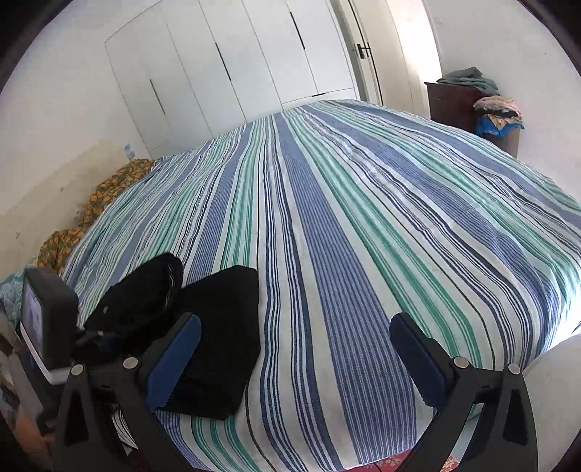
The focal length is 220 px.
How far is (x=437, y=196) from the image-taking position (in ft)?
0.980

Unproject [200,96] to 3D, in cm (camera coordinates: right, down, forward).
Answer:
(-95.5, -157.1, 175.5)

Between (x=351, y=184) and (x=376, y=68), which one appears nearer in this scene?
(x=351, y=184)

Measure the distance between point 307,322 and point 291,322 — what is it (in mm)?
17

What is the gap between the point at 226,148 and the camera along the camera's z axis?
1012 mm

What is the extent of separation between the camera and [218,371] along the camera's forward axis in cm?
18.1

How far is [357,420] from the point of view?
12.5 centimetres

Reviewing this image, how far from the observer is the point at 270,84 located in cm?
178.7

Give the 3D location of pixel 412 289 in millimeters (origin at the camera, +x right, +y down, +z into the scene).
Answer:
(119, 40, 198)

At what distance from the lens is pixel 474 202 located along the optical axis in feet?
0.849

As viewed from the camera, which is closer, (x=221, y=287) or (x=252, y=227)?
(x=221, y=287)

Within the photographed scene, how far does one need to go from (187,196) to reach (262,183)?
11.38 inches

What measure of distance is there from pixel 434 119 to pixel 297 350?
2116 millimetres

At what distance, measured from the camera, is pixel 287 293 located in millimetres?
255

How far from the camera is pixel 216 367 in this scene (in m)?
0.184

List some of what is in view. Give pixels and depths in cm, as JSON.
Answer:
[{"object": "striped bedspread", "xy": [363, 225], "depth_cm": 30.3}]

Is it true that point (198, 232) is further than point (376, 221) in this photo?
Yes

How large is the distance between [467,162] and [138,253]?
0.812m
